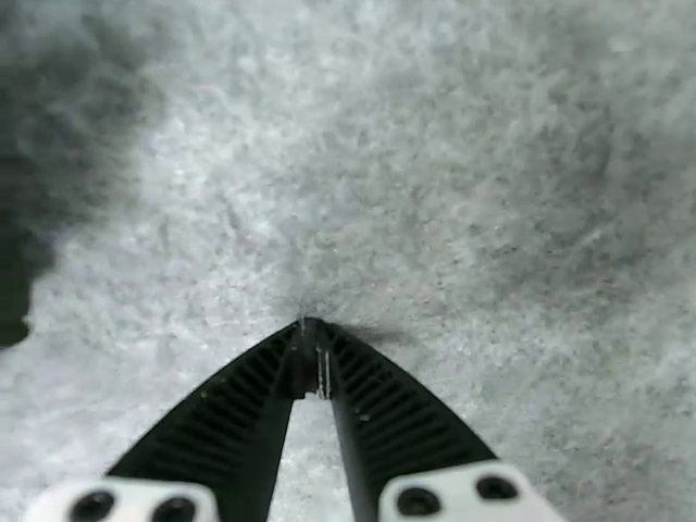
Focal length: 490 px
Q: How far does point (541, 140) lie from the point of view of this shot? Use m.
A: 0.099
Q: Is point (497, 227) or is point (426, 458) the farther one from the camera?
A: point (497, 227)
Q: distance camera point (273, 202)
Use m.
A: 0.104
Q: Based on this photo, what's the distance between point (497, 227) and point (426, 458)? Use m.
A: 0.051
Q: Estimate the distance that separates point (273, 202) and point (153, 126). Use m.
A: 0.027
Q: need distance point (224, 61) to point (392, 432)
Use m.
A: 0.073
Q: Could you estimate how far point (224, 61) is from the camera? Use m.
A: 0.090
